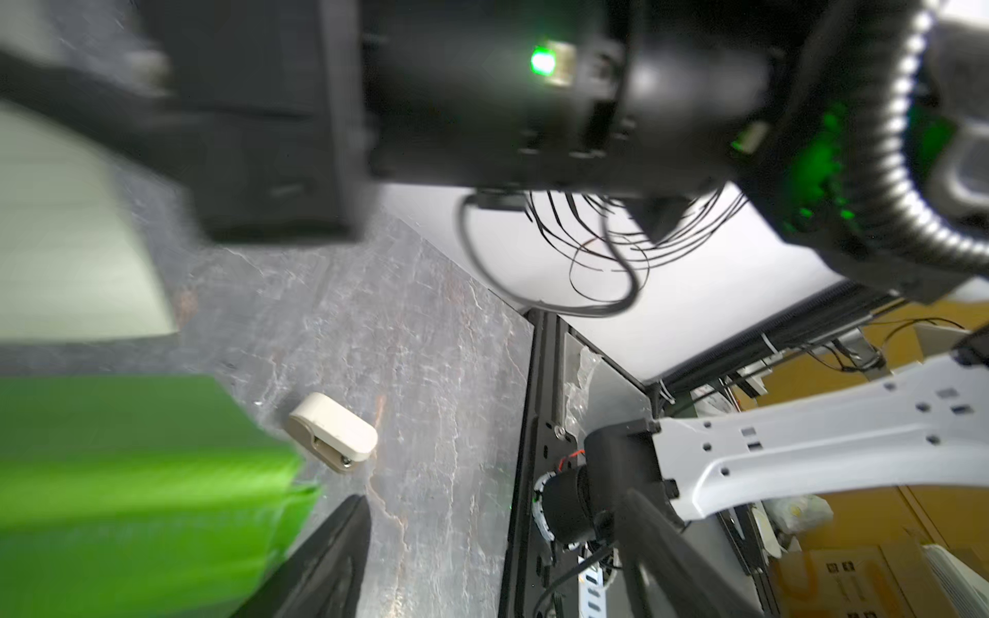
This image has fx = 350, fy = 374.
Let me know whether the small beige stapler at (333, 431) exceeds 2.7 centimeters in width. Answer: yes
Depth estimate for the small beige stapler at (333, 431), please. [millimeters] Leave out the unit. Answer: 255
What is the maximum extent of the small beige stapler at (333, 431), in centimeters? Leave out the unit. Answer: 6.4
